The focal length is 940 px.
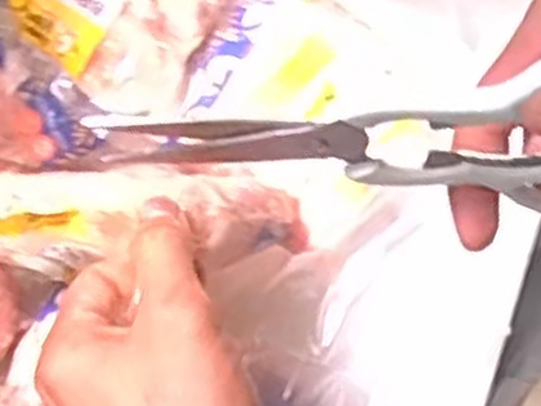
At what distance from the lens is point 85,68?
479 millimetres

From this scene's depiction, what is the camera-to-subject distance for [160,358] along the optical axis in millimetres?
319

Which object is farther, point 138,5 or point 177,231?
point 138,5

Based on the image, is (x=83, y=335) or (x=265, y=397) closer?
(x=83, y=335)

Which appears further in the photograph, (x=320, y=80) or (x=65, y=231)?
(x=320, y=80)

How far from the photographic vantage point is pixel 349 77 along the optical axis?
0.510 meters

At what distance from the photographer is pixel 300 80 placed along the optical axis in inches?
19.84

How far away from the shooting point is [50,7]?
0.471 meters

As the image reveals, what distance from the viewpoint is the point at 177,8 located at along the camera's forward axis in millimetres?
506

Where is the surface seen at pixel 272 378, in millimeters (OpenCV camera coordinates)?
(1, 82, 452)

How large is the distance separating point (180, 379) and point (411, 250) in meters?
0.199

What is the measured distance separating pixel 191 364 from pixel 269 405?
0.463 feet

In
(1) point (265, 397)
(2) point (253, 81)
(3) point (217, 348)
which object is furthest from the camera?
(2) point (253, 81)

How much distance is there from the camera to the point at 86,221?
392mm

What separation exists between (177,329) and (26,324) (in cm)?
18.1

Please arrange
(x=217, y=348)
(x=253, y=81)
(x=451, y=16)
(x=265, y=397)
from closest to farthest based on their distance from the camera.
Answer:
(x=217, y=348), (x=265, y=397), (x=253, y=81), (x=451, y=16)

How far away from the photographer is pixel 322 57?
0.512 meters

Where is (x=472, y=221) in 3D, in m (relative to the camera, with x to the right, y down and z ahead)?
(0.073, 0.006, 0.350)

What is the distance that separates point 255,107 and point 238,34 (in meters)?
0.048

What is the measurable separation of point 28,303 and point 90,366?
0.163m

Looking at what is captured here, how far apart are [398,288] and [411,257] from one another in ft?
0.056

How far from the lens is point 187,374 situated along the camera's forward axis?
1.036ft

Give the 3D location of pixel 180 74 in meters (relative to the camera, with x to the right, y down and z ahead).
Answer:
(-0.048, -0.069, 0.498)
